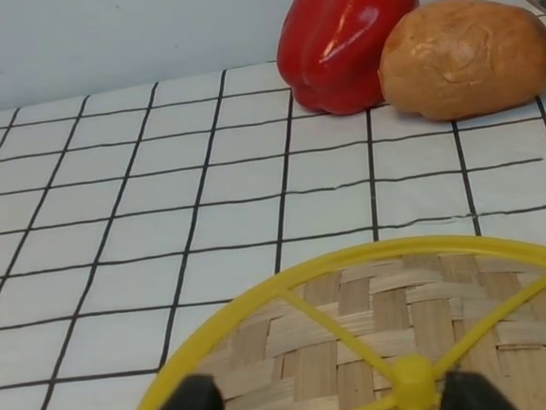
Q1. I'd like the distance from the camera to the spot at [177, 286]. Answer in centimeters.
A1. 40.6 centimeters

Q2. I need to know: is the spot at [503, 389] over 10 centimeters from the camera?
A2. yes

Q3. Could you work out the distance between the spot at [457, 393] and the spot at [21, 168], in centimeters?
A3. 46.0 centimeters

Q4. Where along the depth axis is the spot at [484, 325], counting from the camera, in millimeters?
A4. 322 millimeters

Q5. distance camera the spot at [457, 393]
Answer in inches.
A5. 4.2 inches

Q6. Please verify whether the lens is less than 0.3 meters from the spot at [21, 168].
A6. no

